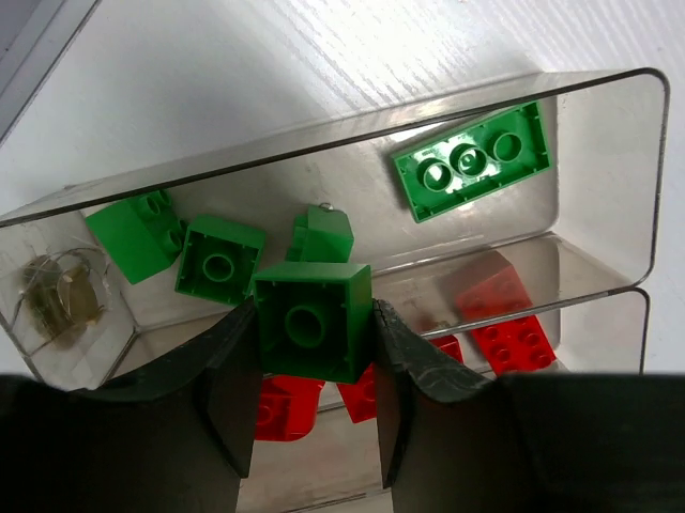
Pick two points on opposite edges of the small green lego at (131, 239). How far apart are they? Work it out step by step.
Actual span ≈ 3.1 cm
Edge pixels: (109, 254), (172, 212)
Apparent span = √((172 − 109)² + (254 − 212)²) = 76 px
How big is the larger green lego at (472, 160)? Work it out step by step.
Actual span ≈ 6.2 cm
Edge pixels: (405, 188), (543, 131)
Apparent span = √((543 − 405)² + (188 − 131)²) = 149 px
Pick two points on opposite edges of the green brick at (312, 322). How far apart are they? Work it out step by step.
Actual span ≈ 3.5 cm
Edge pixels: (259, 322), (369, 322)
Apparent span = 369 − 259 = 110 px
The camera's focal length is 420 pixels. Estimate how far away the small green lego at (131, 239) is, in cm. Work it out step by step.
Distance = focal length × actual span ÷ apparent span = 420 × 3.1 ÷ 76 = 17.1 cm
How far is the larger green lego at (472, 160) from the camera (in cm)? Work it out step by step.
Distance = focal length × actual span ÷ apparent span = 420 × 6.2 ÷ 149 = 17.5 cm
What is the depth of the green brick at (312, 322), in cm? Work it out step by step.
Distance = focal length × actual span ÷ apparent span = 420 × 3.5 ÷ 110 = 13.4 cm
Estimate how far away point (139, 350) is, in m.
0.208
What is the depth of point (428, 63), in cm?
17.7
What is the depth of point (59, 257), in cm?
16.4
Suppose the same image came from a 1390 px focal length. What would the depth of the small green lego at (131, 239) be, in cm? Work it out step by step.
Distance = focal length × actual span ÷ apparent span = 1390 × 3.1 ÷ 76 = 56.7 cm
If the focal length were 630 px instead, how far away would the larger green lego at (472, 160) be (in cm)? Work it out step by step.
Distance = focal length × actual span ÷ apparent span = 630 × 6.2 ÷ 149 = 26.2 cm
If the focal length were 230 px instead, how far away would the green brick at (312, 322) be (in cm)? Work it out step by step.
Distance = focal length × actual span ÷ apparent span = 230 × 3.5 ÷ 110 = 7.3 cm
